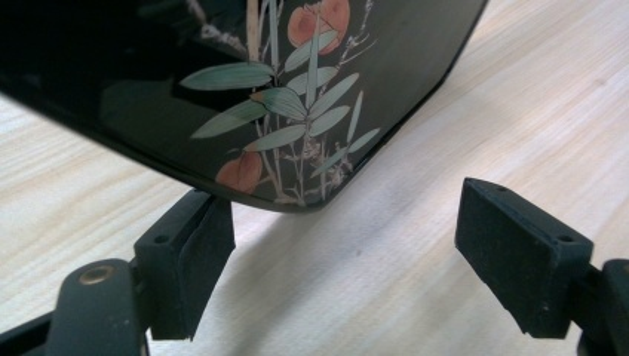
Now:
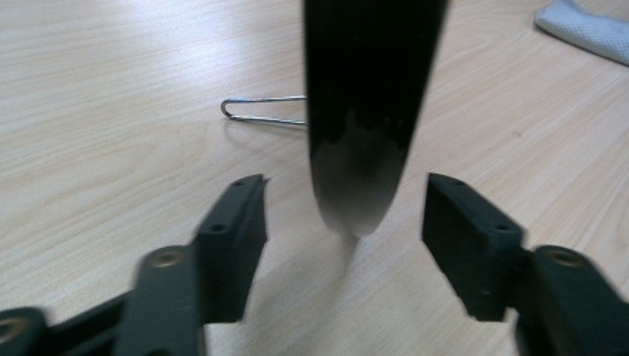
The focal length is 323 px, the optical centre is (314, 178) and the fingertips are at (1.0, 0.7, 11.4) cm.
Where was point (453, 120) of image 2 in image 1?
[519, 73]
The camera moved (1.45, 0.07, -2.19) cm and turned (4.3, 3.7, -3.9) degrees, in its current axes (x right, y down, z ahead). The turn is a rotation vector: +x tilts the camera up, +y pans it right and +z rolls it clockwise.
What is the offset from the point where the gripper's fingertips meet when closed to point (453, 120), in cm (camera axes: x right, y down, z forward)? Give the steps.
In image 1: (519, 73)
Lens distortion: small
Corrected for the turn = (519, 73) rotated by (-4.3, -3.7, 3.9) degrees = (493, 115)
Disparity in x = 493 − 453 = 40 px
Pixels from centre = 493 − 314 = 179 px
Depth = (focal length × move right − pixels from centre × move ahead) / disparity = (323 × 1.45 − 179 × (-2.19)) / 40 = (468.35 − (-392.01)) / 40 = 860.36 / 40 = 21.5 cm
Right of the camera = (x − centre x) × depth / focal length = (453 − 314) × 21.5 / 323 = 9.3 cm
Down from the camera = (y − centre y) × depth / focal length = (120 − 178) × 21.5 / 323 = -3.9 cm
From the fingertips = (right, down, depth) − fingertips = (9.3, -3.9, 21.5) − (1.0, 0.7, 11.4) = (8.3, -4.6, 10.1) cm
Is that point where the fingertips would close? no
